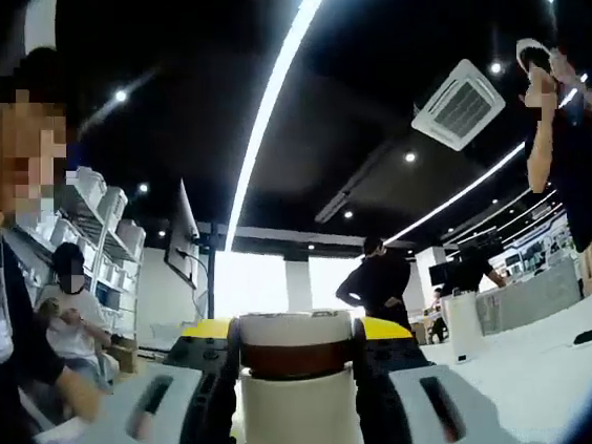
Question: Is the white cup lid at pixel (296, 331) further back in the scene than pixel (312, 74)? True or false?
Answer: false

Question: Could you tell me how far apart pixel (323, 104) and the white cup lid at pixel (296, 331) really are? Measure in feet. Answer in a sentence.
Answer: That's roughly 7.8 feet.

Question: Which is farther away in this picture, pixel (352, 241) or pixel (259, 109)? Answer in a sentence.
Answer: Pixel (352, 241) is farther.

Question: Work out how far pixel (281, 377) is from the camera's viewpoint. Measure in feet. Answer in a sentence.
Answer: Its depth is about 0.3 feet.

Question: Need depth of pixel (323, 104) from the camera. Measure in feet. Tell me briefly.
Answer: Roughly 6.8 feet.

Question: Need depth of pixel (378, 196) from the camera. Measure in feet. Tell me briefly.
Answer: 11.7 feet from the camera.

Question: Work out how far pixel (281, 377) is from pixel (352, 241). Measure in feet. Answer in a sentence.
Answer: I'd say 16.2 feet.

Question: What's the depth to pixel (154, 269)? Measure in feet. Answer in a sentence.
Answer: I'd estimate 12.2 feet.

